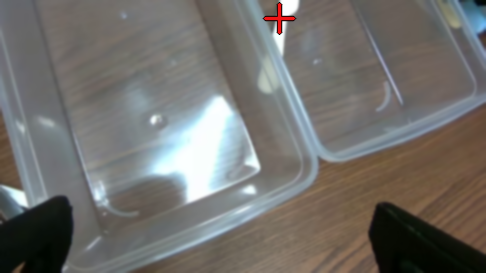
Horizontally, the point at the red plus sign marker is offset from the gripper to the right.
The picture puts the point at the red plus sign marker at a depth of 348 mm.
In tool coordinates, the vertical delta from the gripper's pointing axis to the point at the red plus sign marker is 6 mm up.
